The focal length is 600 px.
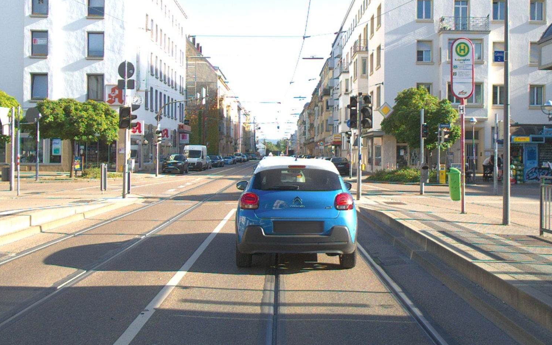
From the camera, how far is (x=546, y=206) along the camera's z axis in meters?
9.65

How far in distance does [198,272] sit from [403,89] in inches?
1607

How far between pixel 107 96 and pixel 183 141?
23.4 metres

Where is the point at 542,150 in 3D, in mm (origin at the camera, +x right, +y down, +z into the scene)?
(16920, -1313, 37087)

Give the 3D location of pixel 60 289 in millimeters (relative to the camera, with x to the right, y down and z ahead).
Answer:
(-2467, 1280, 6977)

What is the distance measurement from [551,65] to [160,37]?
55.4 metres

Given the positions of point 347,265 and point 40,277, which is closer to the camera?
point 40,277

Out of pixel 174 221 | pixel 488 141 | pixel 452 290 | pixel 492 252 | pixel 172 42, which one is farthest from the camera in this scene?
pixel 172 42

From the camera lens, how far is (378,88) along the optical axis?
164ft

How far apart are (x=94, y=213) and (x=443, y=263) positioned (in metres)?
9.84

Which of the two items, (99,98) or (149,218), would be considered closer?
(149,218)

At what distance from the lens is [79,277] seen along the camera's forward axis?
781 cm

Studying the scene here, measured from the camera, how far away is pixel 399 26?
46.3 meters

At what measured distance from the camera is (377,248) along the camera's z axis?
9.91 metres

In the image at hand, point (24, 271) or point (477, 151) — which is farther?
point (477, 151)

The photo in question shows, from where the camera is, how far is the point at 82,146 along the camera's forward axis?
47430 mm

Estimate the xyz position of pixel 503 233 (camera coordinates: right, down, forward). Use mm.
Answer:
(3673, 944, 9536)

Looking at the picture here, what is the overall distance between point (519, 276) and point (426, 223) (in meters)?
4.62

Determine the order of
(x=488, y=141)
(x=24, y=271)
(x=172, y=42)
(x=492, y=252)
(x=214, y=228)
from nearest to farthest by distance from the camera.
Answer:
(x=492, y=252)
(x=24, y=271)
(x=214, y=228)
(x=488, y=141)
(x=172, y=42)

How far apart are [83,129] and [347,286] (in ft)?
104

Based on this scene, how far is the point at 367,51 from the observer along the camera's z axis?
5473cm

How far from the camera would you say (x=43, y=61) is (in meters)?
46.3

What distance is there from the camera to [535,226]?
10.8 metres
